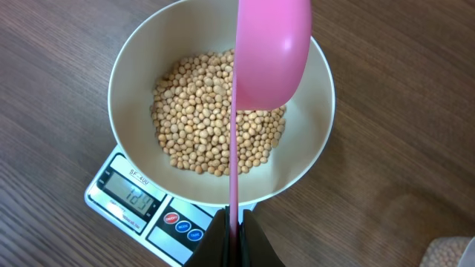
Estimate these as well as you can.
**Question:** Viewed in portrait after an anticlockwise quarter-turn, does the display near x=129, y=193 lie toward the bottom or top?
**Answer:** Bottom

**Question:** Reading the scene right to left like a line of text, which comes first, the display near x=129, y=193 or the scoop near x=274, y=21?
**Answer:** The scoop

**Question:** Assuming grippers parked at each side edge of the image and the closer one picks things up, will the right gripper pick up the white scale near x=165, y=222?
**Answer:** No

